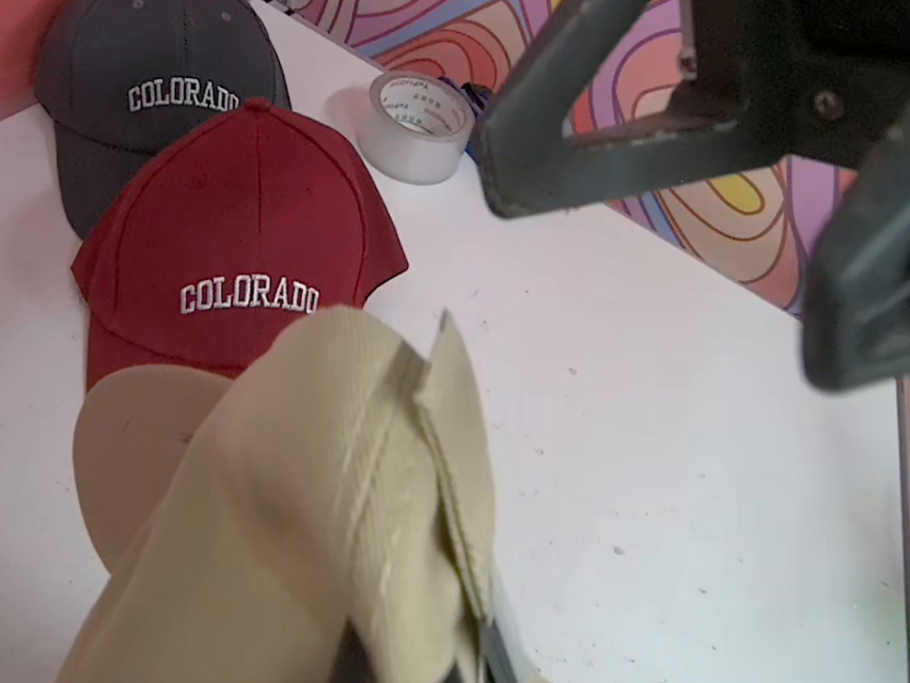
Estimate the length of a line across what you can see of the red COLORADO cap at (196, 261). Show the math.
True span: about 18.9 cm
Endpoints: (91, 321), (366, 167)
Span in the image = sqrt((366 - 91)^2 + (321 - 167)^2) = 315 px
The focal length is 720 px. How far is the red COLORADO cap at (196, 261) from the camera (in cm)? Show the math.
Distance from the camera = focal length * true span / span in the image = 720 * 18.9 / 315 = 43.2 cm
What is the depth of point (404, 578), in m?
0.08
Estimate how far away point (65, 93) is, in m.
0.52
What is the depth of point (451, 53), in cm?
78.2
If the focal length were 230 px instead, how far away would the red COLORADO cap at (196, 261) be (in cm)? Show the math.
Distance from the camera = focal length * true span / span in the image = 230 * 18.9 / 315 = 13.8 cm
